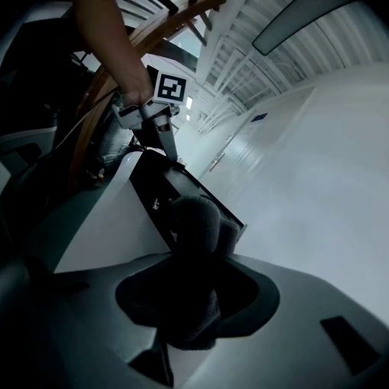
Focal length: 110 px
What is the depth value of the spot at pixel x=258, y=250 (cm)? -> Looks like 43.2 cm.
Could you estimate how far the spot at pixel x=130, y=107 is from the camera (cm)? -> The camera is 18.6 cm from the spot at pixel x=130, y=107.
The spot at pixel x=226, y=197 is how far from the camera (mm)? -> Somewhere near 908 mm.
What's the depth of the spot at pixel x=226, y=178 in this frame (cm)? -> Somewhere near 108.5 cm.
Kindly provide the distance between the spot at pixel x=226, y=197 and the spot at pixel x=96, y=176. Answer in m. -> I'd say 1.385 m.
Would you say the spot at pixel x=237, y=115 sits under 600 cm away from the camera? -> yes
